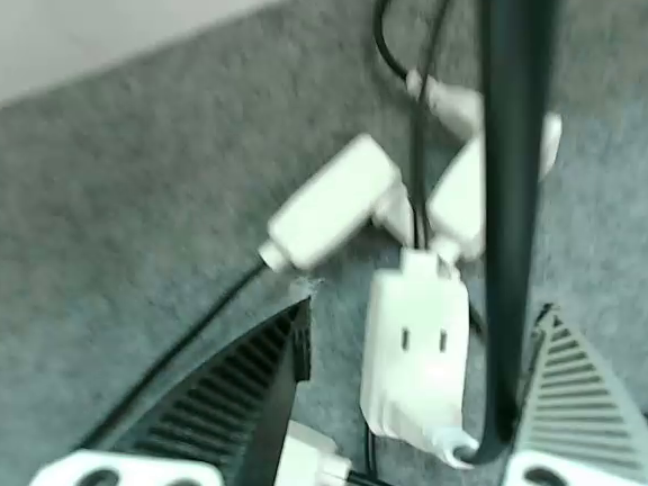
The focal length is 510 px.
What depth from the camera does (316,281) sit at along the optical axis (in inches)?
7.78

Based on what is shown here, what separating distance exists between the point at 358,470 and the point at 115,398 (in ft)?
0.330

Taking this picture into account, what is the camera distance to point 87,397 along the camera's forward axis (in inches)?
8.21

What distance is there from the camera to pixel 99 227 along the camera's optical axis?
0.739 feet

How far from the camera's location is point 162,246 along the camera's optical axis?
21.5 centimetres

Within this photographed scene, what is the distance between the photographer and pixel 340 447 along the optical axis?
181mm

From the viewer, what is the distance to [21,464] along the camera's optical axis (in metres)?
0.209

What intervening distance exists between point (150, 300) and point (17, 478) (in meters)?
0.090

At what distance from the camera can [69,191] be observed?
23.5 centimetres

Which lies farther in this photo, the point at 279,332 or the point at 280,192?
the point at 280,192

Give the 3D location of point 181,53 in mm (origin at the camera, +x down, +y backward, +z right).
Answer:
(-87, -236, -65)

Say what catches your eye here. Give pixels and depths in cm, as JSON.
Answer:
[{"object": "outlet socket", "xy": [413, 369], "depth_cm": 14.8}]

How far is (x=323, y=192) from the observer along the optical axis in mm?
175

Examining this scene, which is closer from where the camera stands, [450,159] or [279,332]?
[279,332]

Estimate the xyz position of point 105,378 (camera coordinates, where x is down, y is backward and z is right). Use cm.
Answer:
(5.5, -20.8, -8.9)

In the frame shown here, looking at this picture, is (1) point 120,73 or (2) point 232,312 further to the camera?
(1) point 120,73

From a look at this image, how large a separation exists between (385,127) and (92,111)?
0.456 ft

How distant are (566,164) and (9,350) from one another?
24.1 cm
